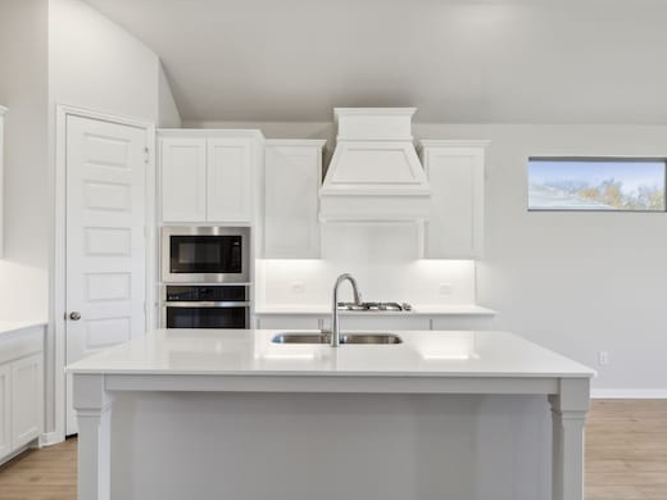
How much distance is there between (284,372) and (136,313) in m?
2.32

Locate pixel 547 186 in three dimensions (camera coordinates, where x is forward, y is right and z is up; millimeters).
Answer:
(5020, 2046, 608)

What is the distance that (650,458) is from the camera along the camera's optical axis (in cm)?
343

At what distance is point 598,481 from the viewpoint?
121 inches

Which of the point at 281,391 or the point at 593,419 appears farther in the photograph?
the point at 593,419

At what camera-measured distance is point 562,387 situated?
2050 millimetres

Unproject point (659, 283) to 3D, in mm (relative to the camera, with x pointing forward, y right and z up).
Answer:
(4935, 3072, -321)

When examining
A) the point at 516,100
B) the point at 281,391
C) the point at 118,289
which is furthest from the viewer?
the point at 516,100

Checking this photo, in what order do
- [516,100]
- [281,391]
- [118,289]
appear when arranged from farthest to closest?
[516,100], [118,289], [281,391]

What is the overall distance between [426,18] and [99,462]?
3559 millimetres

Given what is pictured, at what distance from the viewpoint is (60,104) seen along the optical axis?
3.60 m

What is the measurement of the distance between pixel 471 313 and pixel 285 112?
2.42m

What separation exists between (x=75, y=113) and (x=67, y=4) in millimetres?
769

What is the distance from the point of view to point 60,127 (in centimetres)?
359

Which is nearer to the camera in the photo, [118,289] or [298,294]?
[118,289]

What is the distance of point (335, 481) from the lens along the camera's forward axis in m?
2.30

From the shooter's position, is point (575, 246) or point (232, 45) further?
point (575, 246)

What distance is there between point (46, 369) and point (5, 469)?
25.3 inches

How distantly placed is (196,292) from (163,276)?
0.29 meters

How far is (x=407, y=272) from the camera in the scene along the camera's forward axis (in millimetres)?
4851

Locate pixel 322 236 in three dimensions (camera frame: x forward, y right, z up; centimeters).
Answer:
(476, -10, 12)

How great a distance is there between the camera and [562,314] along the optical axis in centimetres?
491

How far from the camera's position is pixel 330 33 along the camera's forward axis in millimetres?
4022
